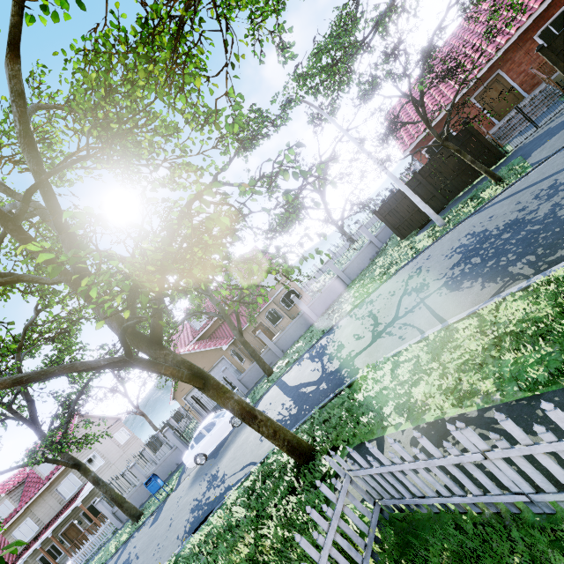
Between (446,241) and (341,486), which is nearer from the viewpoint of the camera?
(341,486)

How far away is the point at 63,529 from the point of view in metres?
24.0

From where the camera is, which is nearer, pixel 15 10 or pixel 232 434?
pixel 15 10

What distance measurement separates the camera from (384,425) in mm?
5766

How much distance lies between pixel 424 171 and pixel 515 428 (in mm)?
15605

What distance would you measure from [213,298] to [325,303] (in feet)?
26.9

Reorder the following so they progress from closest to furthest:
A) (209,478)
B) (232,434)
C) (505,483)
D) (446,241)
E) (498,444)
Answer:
(498,444), (505,483), (446,241), (209,478), (232,434)

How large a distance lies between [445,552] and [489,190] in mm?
12733

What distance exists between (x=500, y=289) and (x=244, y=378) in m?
17.7

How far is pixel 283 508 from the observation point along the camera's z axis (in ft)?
20.0

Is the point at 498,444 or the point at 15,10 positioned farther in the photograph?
the point at 15,10

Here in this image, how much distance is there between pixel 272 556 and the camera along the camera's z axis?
5203mm

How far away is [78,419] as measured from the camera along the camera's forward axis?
2828cm

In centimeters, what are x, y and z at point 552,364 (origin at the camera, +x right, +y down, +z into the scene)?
(370, 113, 387)

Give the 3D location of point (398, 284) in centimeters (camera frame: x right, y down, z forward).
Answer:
(504, 10, 1216)

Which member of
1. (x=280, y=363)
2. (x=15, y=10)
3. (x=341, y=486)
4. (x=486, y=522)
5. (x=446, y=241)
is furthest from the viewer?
(x=280, y=363)

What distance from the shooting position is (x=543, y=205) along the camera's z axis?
7484 millimetres

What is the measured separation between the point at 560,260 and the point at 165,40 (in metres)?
9.82

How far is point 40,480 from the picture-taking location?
24438mm

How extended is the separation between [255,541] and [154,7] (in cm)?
1015

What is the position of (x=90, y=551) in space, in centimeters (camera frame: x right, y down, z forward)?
(-1352, 1899, 1989)

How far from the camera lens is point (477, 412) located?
418 cm

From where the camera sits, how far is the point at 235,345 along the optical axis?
2880 centimetres
